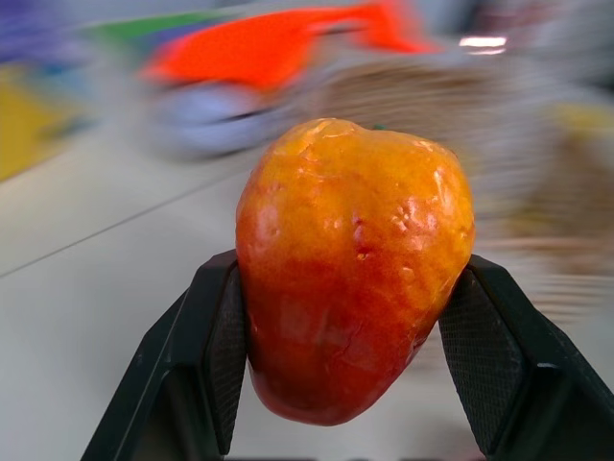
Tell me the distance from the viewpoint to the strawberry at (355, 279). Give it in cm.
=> Approx. 7.0 cm.
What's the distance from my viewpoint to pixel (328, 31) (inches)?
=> Approx. 13.8 in.
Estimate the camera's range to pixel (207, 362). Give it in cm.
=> Approx. 6.1 cm.
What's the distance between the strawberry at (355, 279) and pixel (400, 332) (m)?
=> Approx. 0.014 m.
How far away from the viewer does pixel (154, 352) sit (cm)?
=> Approx. 6.3 cm.
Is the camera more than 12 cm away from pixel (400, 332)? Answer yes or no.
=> No.
